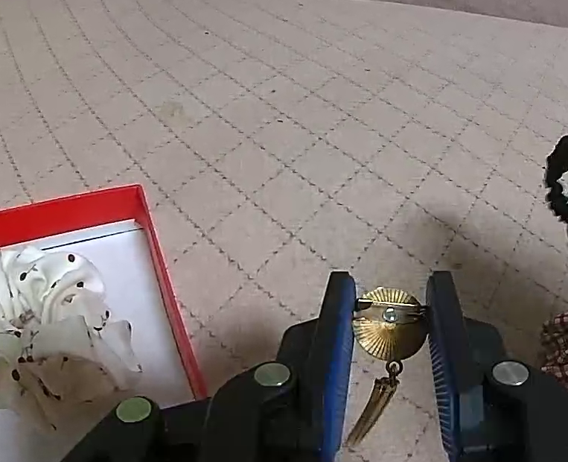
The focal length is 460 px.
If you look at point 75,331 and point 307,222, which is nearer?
point 75,331

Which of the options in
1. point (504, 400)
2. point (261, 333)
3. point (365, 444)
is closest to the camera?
point (504, 400)

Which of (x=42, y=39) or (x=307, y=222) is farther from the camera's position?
(x=42, y=39)

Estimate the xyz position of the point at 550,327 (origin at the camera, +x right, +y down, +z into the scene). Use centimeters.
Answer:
(12.0, 4.9, 18.4)

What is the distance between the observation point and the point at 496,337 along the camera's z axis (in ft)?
0.297

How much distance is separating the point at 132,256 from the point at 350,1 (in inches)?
14.87

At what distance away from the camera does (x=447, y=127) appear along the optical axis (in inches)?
11.96

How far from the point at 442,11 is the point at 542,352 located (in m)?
0.414

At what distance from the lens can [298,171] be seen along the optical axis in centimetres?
26.9

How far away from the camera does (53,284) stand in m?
0.173

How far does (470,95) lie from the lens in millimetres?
335

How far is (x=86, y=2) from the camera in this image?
38.6 centimetres

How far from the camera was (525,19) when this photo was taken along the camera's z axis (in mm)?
486

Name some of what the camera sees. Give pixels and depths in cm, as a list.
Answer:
- pink quilted cover (263, 88): 32.2 cm
- bed (322, 118): 30.2 cm
- red box (158, 259): 19.1 cm
- gold brooch (389, 326): 11.3 cm

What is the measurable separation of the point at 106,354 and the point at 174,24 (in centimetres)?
32.6

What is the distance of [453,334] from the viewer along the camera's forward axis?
0.091 metres

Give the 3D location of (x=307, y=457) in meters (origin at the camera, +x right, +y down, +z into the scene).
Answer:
(0.002, 0.040, 0.074)

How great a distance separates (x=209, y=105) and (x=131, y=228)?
0.120 metres
